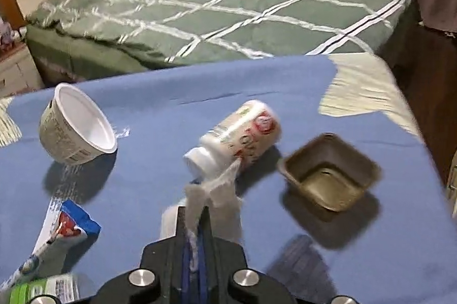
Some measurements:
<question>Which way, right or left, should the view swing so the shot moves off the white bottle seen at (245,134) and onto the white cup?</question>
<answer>Left.</answer>
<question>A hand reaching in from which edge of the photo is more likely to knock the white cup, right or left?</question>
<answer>Left.</answer>
